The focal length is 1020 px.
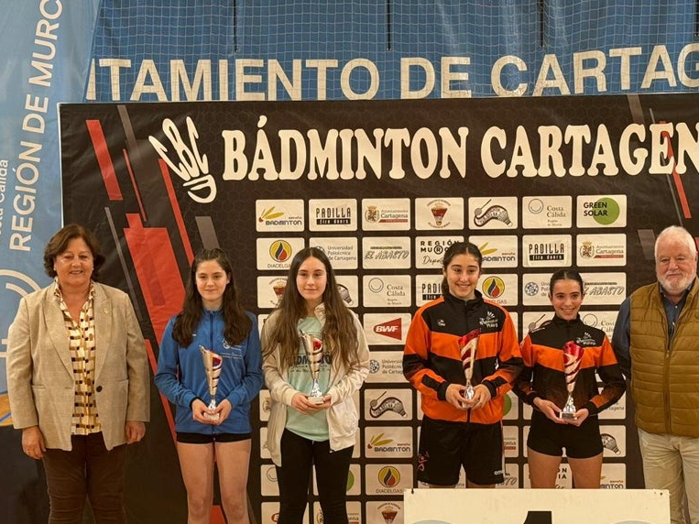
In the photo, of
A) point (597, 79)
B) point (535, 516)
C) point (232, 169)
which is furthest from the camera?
point (597, 79)

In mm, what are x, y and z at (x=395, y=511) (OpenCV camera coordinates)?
(251, 1370, 5571)

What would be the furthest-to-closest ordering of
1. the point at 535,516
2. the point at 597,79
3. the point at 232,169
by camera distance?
the point at 597,79 → the point at 232,169 → the point at 535,516

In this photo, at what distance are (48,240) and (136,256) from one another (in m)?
0.68

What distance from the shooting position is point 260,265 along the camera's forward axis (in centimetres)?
551

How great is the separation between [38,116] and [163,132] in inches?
34.2

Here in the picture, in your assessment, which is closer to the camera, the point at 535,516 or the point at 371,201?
the point at 535,516

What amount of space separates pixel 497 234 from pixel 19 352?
2.53 meters

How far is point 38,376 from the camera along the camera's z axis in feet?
15.1

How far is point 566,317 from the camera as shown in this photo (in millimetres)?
4952

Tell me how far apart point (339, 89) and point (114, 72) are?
8.99ft

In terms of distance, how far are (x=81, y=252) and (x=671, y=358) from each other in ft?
8.92

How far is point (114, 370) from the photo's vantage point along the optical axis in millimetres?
4665

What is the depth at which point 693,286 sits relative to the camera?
186 inches

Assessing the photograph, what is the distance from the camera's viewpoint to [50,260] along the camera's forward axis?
15.2 feet

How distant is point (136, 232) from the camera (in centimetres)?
552

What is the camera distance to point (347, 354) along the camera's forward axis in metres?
4.82

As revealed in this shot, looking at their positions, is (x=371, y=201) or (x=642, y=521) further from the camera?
(x=371, y=201)

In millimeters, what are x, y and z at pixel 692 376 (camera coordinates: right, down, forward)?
(1546, 516, 4647)

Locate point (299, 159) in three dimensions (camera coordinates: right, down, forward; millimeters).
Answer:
(-271, -546, 5498)

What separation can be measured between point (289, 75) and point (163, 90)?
5.06 feet

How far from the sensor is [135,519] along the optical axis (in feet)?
18.3

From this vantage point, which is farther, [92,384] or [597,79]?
[597,79]
